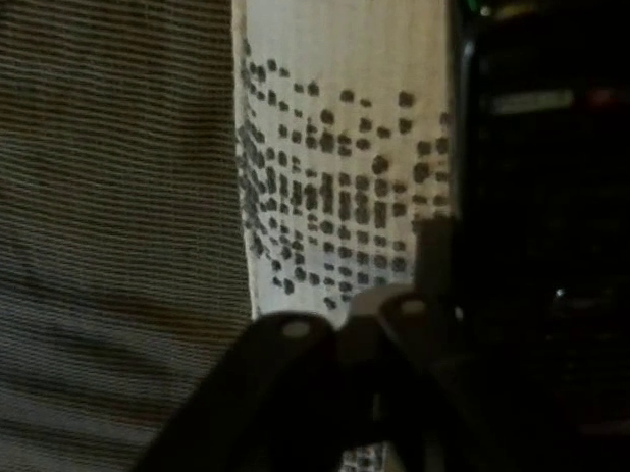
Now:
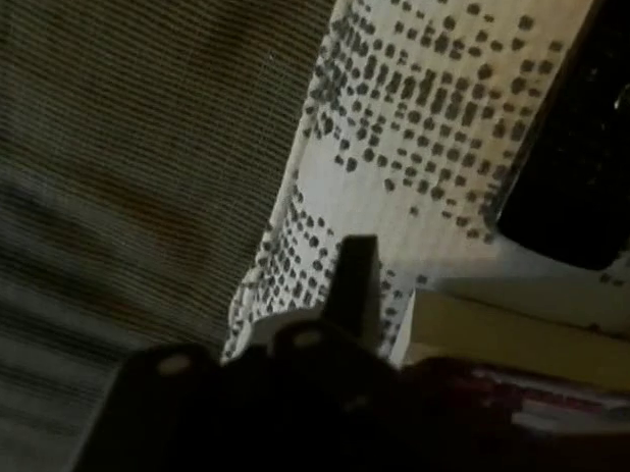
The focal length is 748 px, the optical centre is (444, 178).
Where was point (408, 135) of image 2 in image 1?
[328, 248]
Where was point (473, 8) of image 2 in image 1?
[346, 95]
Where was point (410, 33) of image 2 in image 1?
[294, 135]
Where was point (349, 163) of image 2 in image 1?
[286, 285]
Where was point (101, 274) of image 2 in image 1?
[162, 390]
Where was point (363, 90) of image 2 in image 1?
[273, 205]
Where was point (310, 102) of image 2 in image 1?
[245, 217]
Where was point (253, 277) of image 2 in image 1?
hidden
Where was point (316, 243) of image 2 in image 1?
hidden
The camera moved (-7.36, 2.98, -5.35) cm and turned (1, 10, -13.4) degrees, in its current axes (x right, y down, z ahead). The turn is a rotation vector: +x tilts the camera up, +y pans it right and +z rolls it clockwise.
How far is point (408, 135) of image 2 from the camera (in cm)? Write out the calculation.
In image 1: (328, 248)
Lens distortion: small
Corrected for the turn = (328, 248) rotated by (-1, -10, 13.4) degrees = (174, 219)
Disparity in x = 174 - 408 = -234 px
Pixels from centre = 174 - 444 = -270 px
Depth = (focal length · move right - pixels from centre · move ahead) / disparity = (748 · (-7.36) - (-270) · (-5.35)) / (-234) = (-5505.28 - 1444.5) / (-234) = -6949.78 / (-234) = 29.7 cm
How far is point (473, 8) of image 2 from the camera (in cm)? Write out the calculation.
In image 1: (346, 95)
Lens distortion: small
Corrected for the turn = (346, 95) rotated by (-1, -10, 13.4) degrees = (232, 69)
Disparity in x = 232 - 473 = -241 px
Pixels from centre = 232 - 444 = -212 px
Depth = (focal length · move right - pixels from centre · move ahead) / disparity = (748 · (-7.36) - (-212) · (-5.35)) / (-241) = (-5505.28 - 1134.2) / (-241) = -6639.48 / (-241) = 27.5 cm
